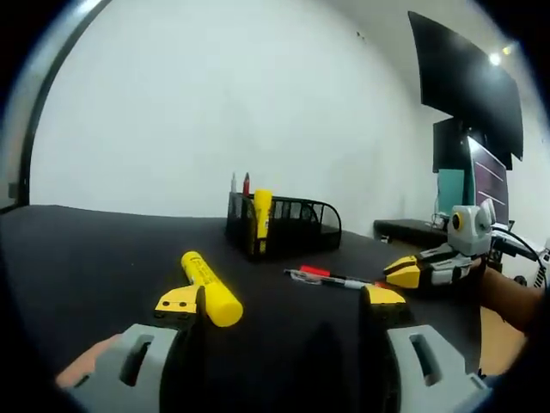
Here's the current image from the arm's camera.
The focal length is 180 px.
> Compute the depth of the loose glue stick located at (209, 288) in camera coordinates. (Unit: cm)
The depth of the loose glue stick located at (209, 288) is 13.8 cm.
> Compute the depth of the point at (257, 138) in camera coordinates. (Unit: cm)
The depth of the point at (257, 138) is 63.0 cm.
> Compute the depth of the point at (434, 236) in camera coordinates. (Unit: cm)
The depth of the point at (434, 236) is 79.9 cm.
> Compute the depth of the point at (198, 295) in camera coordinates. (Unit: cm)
The depth of the point at (198, 295) is 9.5 cm.
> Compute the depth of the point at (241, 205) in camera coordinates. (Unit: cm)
The depth of the point at (241, 205) is 32.9 cm.
